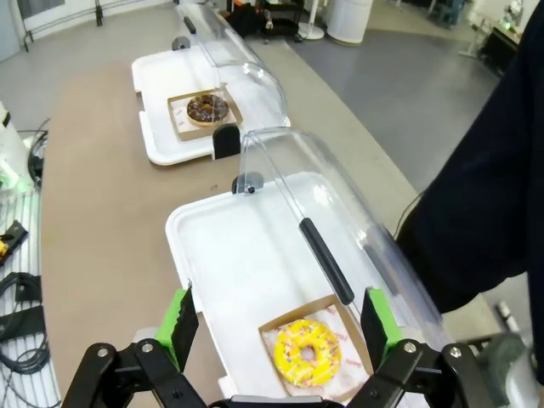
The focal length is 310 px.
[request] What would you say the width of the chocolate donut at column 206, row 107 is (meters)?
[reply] The chocolate donut at column 206, row 107 is approximately 0.092m in width.
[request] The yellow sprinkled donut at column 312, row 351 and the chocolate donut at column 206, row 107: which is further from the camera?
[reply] Comparing how far the yellow sprinkled donut at column 312, row 351 and the chocolate donut at column 206, row 107 are from the camera, the farther is the chocolate donut.
